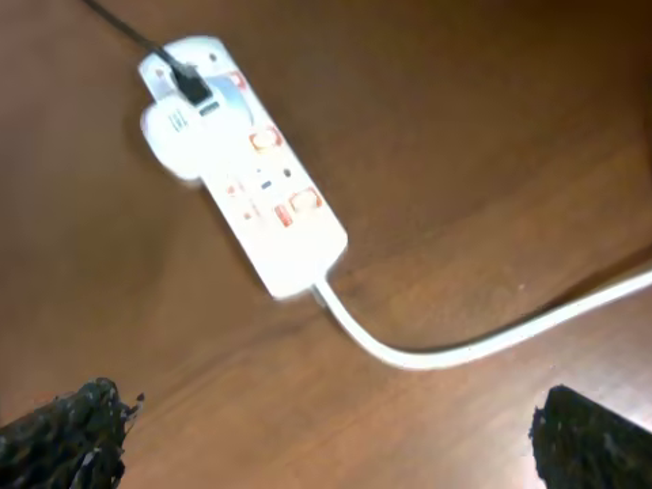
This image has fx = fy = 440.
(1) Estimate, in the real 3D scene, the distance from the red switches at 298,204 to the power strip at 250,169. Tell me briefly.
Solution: It comes to 0.042 meters.
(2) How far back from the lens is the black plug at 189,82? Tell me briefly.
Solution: Around 0.289 meters.
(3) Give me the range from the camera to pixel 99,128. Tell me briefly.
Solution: Approximately 0.350 meters.
